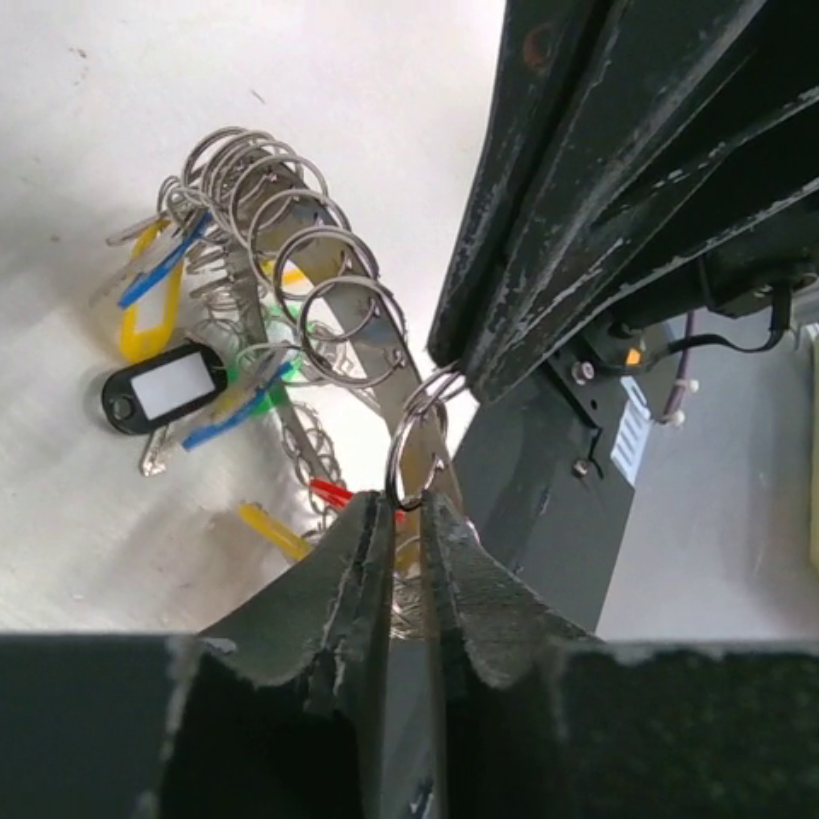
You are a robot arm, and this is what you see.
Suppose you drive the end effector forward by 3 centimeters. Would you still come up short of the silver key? Yes
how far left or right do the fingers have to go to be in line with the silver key 8.2 centimeters left
